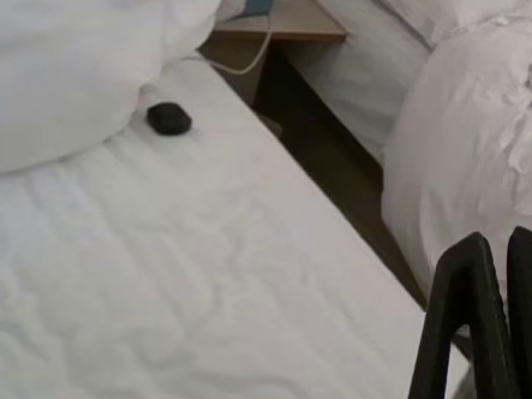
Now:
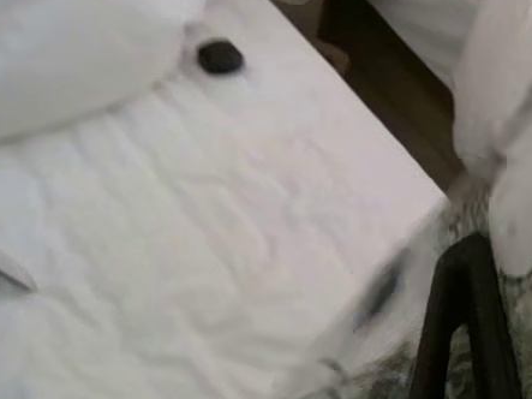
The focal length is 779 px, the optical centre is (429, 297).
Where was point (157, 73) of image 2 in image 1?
[111, 130]
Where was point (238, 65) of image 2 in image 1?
[186, 127]
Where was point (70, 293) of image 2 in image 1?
[21, 328]
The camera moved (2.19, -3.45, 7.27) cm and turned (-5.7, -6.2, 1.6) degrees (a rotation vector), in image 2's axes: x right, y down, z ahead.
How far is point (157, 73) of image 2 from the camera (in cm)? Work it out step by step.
Same point in image 1: (111, 130)
Lens distortion: small
With the camera's turn undone = (111, 130) rotated by (5.7, 6.2, -1.6) degrees = (193, 63)
Parallax in x = 193 - 157 = 36 px
Pixels from centre = 193 - 429 = -236 px
Depth = (focal length * move right - pixels from centre * move ahead) / parallax = (779 * 2.19 - (-236) * 7.27) / 36 = (1706.01 - (-1715.72)) / 36 = 3421.73 / 36 = 95.0 cm
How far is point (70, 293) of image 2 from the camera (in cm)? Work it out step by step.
Same point in image 1: (21, 328)
Lens distortion: small
With the camera's turn undone = (21, 328) rotated by (5.7, 6.2, -1.6) degrees = (123, 260)
Parallax in x = 123 - 70 = 53 px
Pixels from centre = 123 - 429 = -306 px
Depth = (focal length * move right - pixels from centre * move ahead) / parallax = (779 * 2.19 - (-306) * 7.27) / 53 = (1706.01 - (-2224.62)) / 53 = 3930.63 / 53 = 74.2 cm
